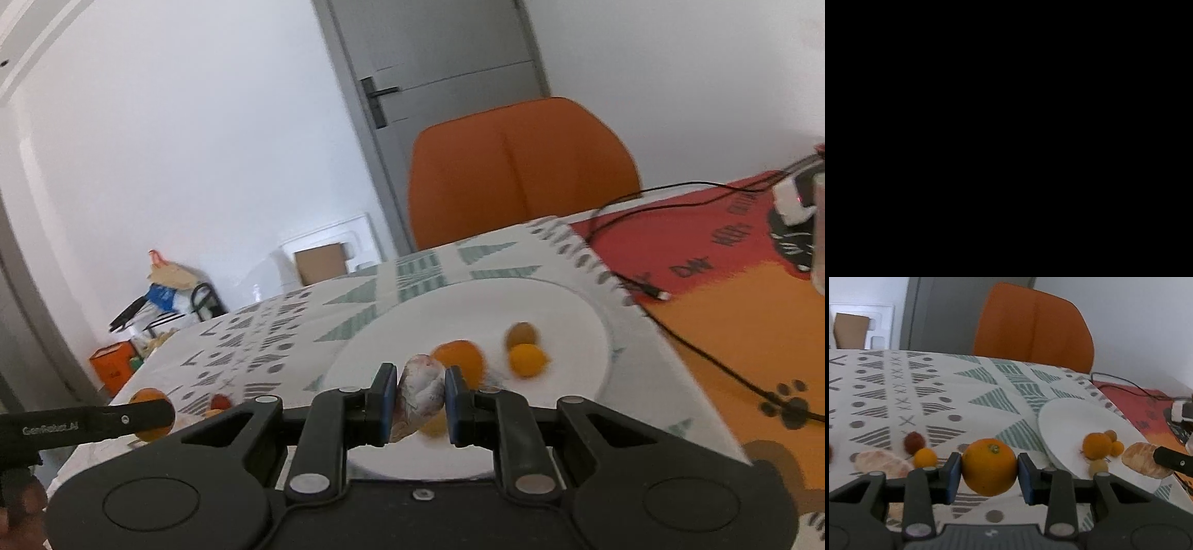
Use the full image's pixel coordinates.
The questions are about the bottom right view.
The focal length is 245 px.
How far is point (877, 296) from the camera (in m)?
1.368
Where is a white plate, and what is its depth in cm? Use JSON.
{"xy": [1062, 418], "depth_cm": 35.7}
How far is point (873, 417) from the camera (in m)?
0.276
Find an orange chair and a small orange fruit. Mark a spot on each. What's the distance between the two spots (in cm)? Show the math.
Orange chair: at (1034, 327), depth ≈ 82.4 cm
Small orange fruit: at (925, 457), depth ≈ 23.5 cm
Offset across the image ≈ 38.4 cm
Depth offset = 82.4 − 23.5 = 58.9 cm
Distance = √(offset across the image² + depth offset²) = √(38.4² + 58.9²) = 70.3 cm
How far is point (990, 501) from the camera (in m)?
0.233
